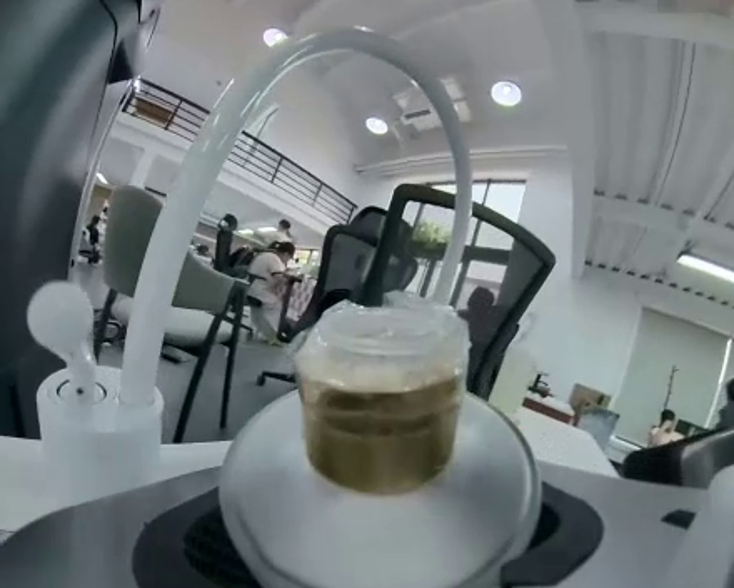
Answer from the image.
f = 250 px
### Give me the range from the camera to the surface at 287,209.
5.43 m

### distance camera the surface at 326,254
1.10 m

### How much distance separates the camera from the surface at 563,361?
3.22 m

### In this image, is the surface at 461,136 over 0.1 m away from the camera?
yes

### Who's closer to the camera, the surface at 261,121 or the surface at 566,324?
the surface at 566,324

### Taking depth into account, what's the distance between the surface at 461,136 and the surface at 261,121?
6.05 m

